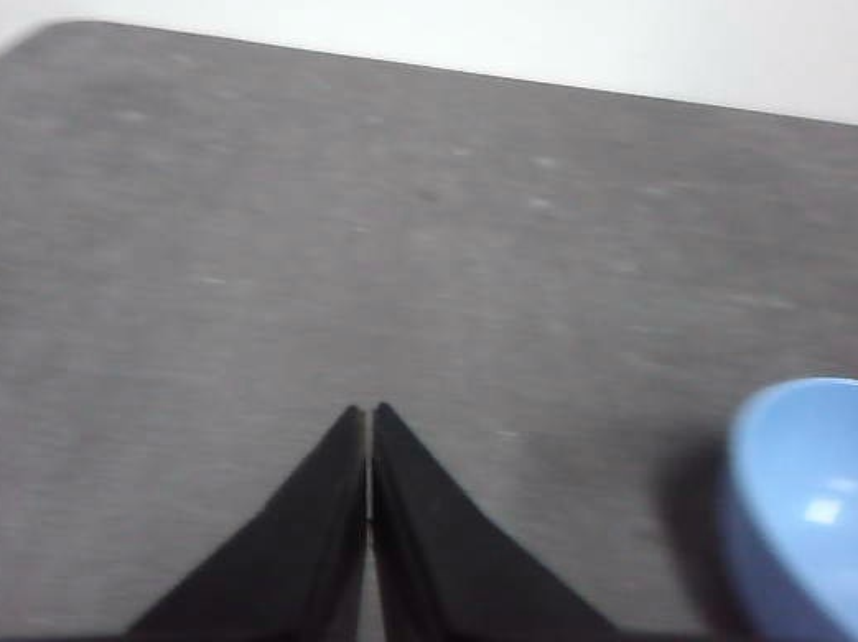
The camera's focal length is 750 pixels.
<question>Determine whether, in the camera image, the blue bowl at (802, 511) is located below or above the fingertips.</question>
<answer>In the camera image, the blue bowl at (802, 511) is below the fingertips.</answer>
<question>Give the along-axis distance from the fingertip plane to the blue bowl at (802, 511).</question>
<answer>The blue bowl at (802, 511) is 13 cm ahead.</answer>
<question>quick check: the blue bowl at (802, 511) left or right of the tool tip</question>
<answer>I'd say right.</answer>
